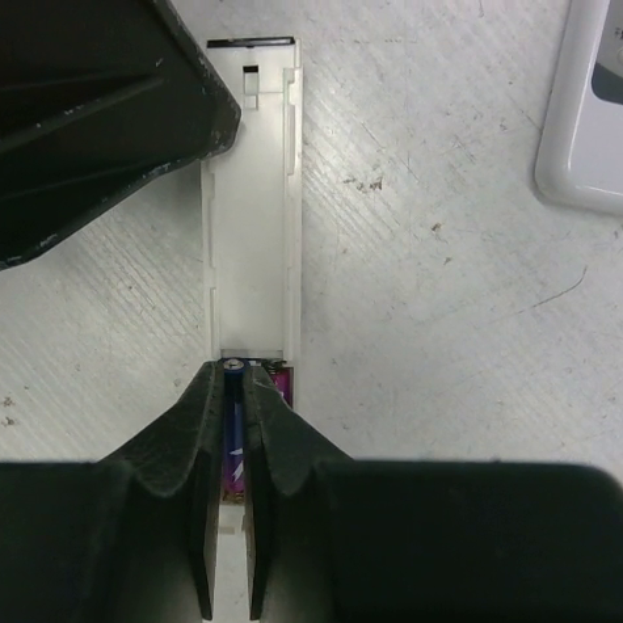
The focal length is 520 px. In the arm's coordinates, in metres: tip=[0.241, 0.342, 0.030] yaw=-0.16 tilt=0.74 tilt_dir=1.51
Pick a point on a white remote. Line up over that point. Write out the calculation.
White remote: at (602, 147)
Spot straight below the gripper: (241, 356)
Offset right in the image ≈ 0.103 m
Offset up in the image ≈ 0.065 m
Image right, in the arm's axes = (cos(yaw), sin(yaw)) = (cos(-0.16), sin(-0.16)) = (0.987, -0.159)
Image up, in the arm's axes = (-sin(yaw), cos(yaw)) = (0.159, 0.987)
Move = offset right × image right + offset up × image up = 0.103 × (0.987, -0.159) + 0.065 × (0.159, 0.987) = (0.112, 0.048) m
Goal = tip + move = (0.241, 0.342) + (0.112, 0.048) = (0.353, 0.390) m
Distance to move = √(0.112² + 0.048²) = 0.122 m
Lined up already (within 0.02 m)? 0.122 ≥ 0.02, so no
